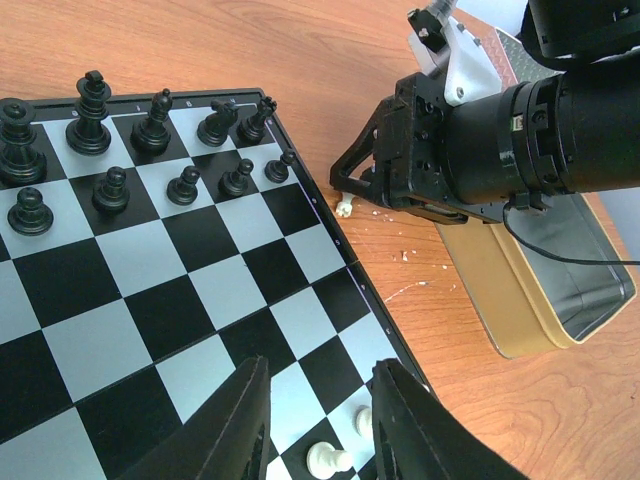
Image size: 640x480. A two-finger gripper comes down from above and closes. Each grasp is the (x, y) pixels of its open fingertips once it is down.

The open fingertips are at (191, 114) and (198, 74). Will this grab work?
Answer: No

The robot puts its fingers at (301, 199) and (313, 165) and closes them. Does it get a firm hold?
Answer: No

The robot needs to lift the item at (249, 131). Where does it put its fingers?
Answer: [[237, 111], [273, 135]]

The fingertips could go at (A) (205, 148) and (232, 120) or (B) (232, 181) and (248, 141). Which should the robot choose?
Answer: A

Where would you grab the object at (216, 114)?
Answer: [[181, 120], [244, 143]]

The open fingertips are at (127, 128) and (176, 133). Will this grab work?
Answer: Yes

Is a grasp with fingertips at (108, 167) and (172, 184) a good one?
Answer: No

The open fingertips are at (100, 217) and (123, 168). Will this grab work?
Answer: Yes

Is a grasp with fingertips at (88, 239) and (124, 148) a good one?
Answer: No

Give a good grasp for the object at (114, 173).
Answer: [[72, 182], [149, 202]]

